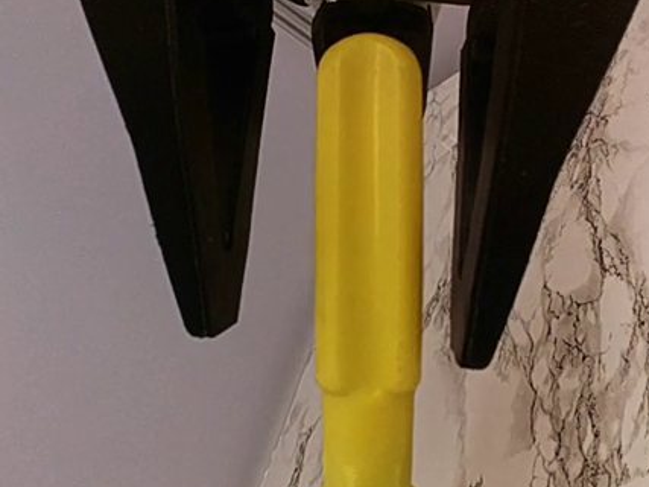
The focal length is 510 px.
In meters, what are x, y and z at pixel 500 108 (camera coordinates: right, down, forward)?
(0.022, -0.017, 0.060)

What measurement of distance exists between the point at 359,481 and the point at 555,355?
28.3cm

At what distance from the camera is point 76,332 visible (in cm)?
52.8

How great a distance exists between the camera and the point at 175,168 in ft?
0.22

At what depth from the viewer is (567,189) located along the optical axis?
38.7 cm

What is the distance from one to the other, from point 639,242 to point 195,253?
0.32 m

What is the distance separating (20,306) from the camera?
0.50m

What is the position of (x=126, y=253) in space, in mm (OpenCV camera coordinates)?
(-235, 10, 581)

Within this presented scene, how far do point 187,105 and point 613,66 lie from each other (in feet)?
1.56

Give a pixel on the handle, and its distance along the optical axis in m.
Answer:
[368, 274], 0.074 m

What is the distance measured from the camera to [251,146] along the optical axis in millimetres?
97

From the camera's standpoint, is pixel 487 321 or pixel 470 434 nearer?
pixel 487 321

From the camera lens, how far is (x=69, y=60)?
595 millimetres

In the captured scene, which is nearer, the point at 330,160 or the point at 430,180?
the point at 330,160

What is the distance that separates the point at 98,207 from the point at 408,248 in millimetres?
578

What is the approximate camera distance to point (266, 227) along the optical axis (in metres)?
0.68

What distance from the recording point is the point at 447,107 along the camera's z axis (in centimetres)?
67.7

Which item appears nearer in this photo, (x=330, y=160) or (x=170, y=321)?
(x=330, y=160)
